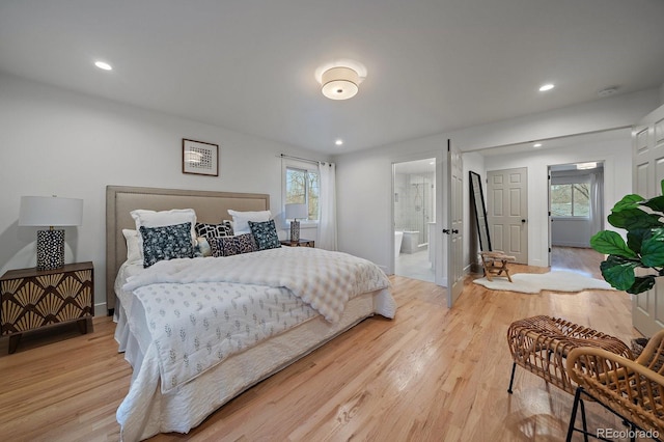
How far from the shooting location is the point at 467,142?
146 inches

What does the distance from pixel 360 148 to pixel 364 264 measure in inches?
116

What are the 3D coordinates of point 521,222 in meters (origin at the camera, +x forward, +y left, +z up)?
(5.30, -4.02, -0.03)

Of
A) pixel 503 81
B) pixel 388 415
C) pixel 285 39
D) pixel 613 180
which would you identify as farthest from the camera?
pixel 613 180

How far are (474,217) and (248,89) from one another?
180 inches

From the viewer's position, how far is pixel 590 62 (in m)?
2.12

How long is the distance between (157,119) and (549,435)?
14.7 ft

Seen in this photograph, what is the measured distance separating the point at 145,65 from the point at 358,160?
357 cm

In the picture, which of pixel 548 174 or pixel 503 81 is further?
pixel 548 174

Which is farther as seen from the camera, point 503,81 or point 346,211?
point 346,211

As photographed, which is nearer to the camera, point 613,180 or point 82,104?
point 82,104

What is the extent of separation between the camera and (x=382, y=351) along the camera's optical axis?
82.7 inches

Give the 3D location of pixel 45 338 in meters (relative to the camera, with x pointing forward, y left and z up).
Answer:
(2.28, 2.62, -1.07)

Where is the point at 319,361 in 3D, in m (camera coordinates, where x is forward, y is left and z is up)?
(1.98, 0.10, -1.11)

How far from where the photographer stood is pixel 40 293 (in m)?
2.13

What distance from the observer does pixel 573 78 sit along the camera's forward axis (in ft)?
7.70

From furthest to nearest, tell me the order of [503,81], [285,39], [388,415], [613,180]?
1. [613,180]
2. [503,81]
3. [285,39]
4. [388,415]

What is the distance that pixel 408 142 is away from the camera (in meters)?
4.34

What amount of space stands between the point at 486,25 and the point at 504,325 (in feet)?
8.64

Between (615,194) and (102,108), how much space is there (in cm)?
787

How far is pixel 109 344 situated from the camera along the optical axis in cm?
218

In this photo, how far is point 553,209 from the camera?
8039 mm

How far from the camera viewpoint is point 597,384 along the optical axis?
1.03 meters
